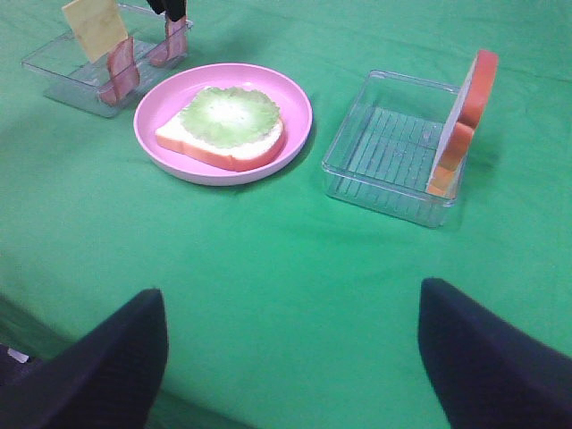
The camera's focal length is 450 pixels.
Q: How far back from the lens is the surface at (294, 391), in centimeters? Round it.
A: Around 35 centimeters.
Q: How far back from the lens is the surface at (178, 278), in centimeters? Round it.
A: Around 41 centimeters.
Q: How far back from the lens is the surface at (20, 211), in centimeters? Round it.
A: Around 46 centimeters.
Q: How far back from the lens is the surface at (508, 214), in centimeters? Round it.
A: Around 46 centimeters.
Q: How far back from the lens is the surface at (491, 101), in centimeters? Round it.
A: Around 59 centimeters.
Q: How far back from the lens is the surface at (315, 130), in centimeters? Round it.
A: Around 55 centimeters.
